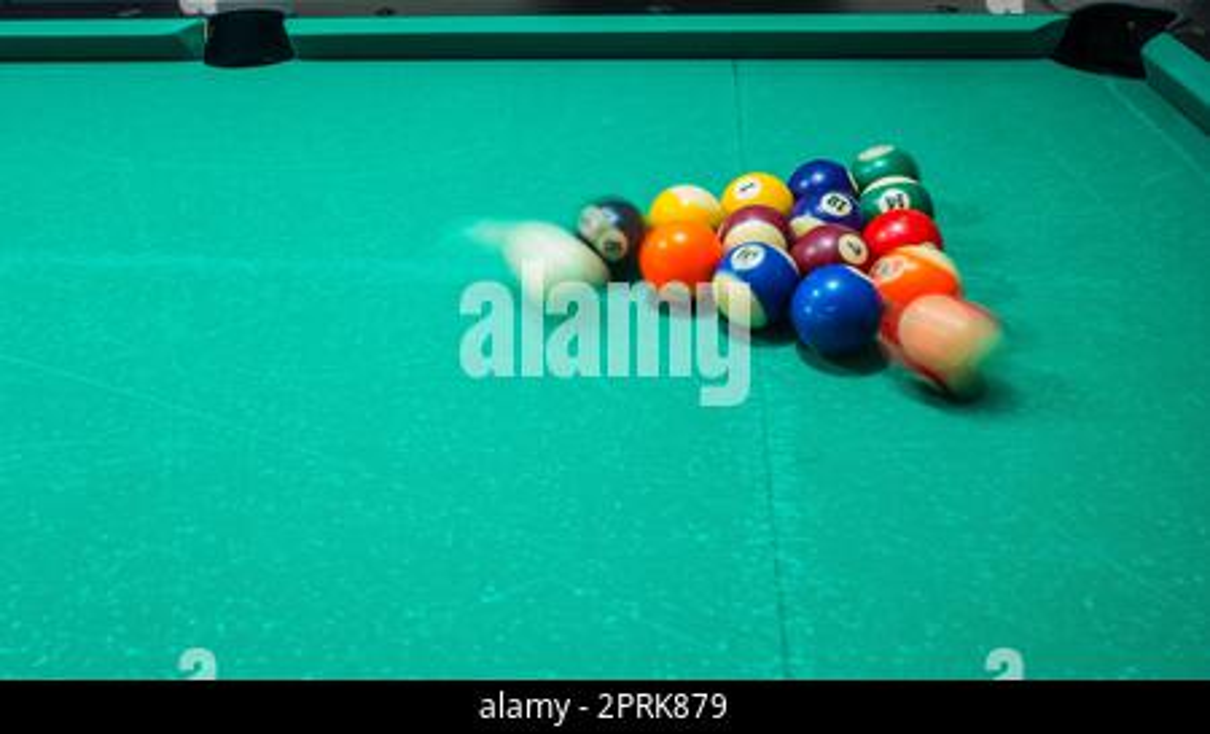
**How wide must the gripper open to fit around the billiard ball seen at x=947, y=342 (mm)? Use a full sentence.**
In reality, the billiard ball seen at x=947, y=342 is 57 mm wide.

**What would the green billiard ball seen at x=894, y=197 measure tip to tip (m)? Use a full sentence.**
The overall length of the green billiard ball seen at x=894, y=197 works out to 0.053 m.

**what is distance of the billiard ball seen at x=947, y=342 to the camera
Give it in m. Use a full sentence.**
Looking through the camera, the billiard ball seen at x=947, y=342 is about 0.953 m away.

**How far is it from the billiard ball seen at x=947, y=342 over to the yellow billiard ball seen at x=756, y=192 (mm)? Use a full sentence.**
A string stretched from the billiard ball seen at x=947, y=342 to the yellow billiard ball seen at x=756, y=192 would measure 252 mm.

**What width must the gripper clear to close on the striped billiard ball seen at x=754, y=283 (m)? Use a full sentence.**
Measured across, the striped billiard ball seen at x=754, y=283 comes to 0.059 m.

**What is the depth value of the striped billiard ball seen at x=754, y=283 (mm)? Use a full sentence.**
Looking through the camera, the striped billiard ball seen at x=754, y=283 is about 1018 mm away.

